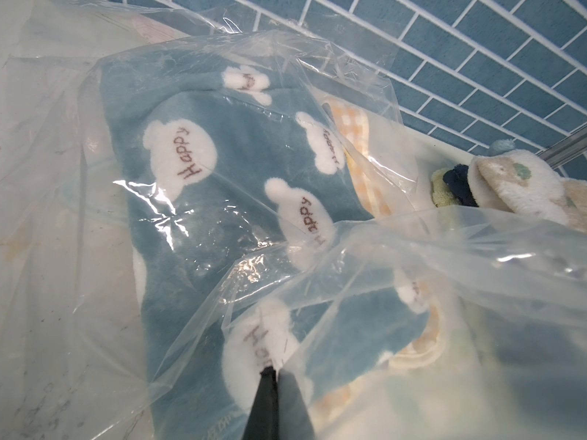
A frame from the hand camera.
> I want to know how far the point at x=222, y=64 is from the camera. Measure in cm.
Looks like 22.5 cm.
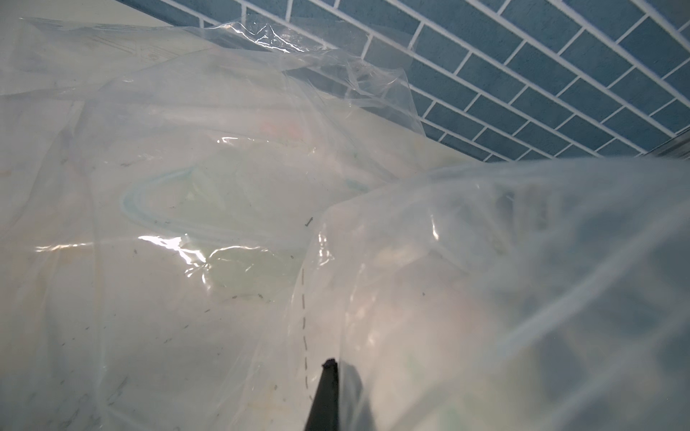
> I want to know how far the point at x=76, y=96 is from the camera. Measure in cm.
Looks like 23.6 cm.
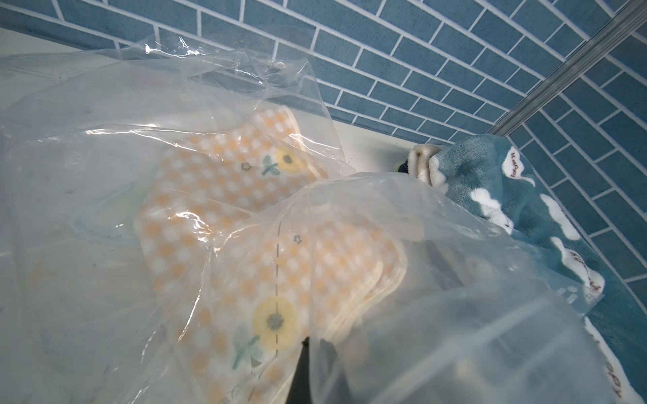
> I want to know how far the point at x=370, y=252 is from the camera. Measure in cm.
Looks like 25.4 cm.
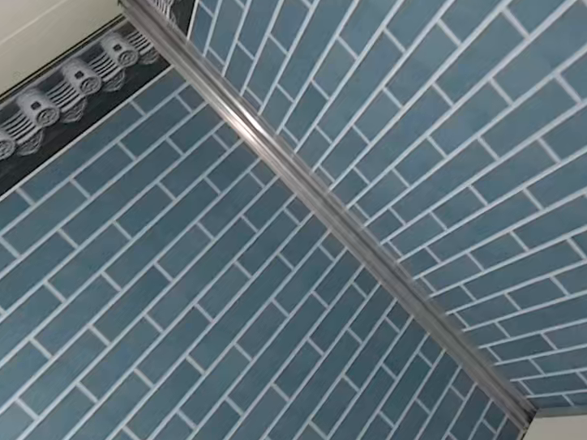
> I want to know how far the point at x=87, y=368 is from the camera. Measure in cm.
Looks like 72.9 cm.
